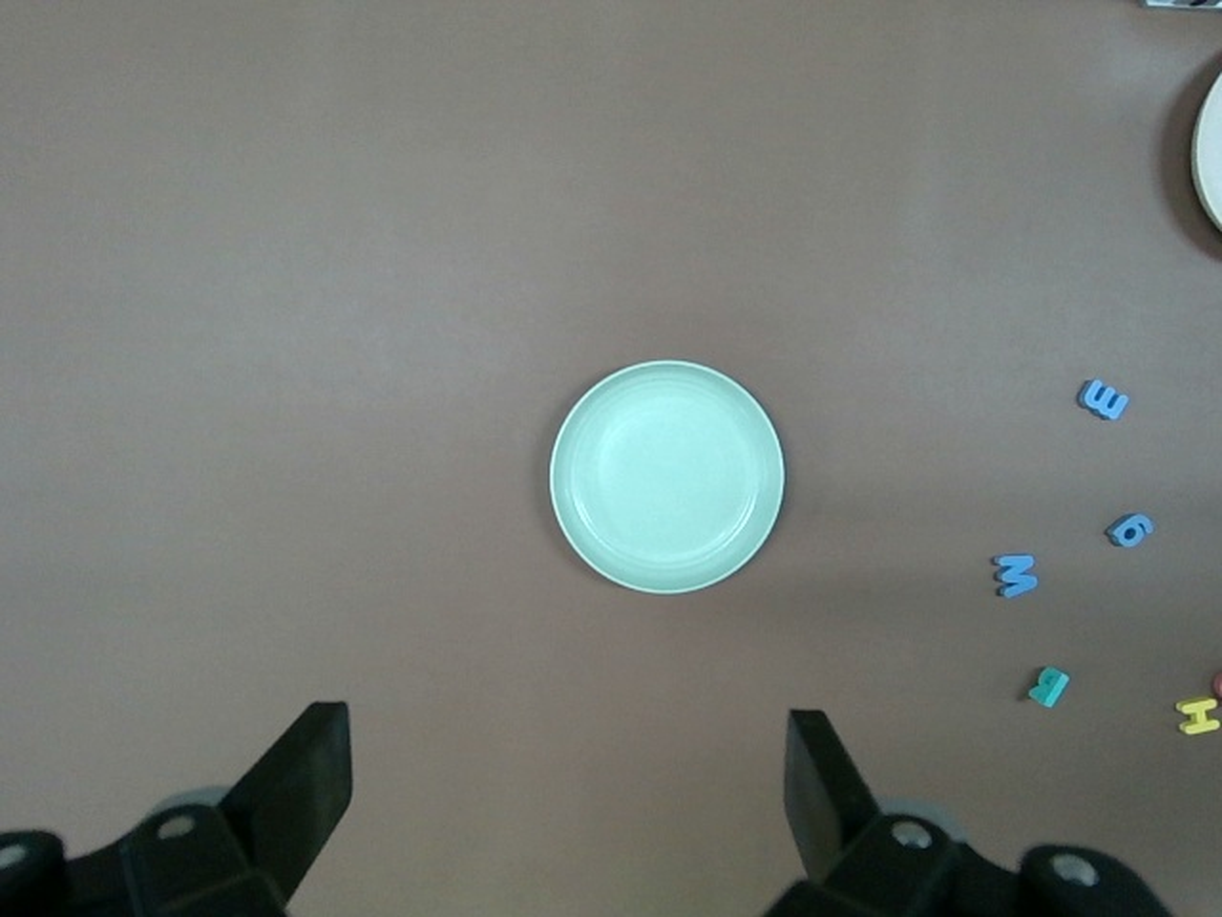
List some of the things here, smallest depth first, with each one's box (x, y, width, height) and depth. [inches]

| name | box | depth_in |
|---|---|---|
| mint green plate | [550, 361, 235, 233] | 25.8 |
| blue plastic letter | [1079, 378, 49, 42] | 25.9 |
| blue plastic letter | [1107, 514, 48, 34] | 26.3 |
| blue plastic letter | [993, 554, 46, 44] | 26.3 |
| blue plastic letter | [1027, 667, 42, 40] | 26.5 |

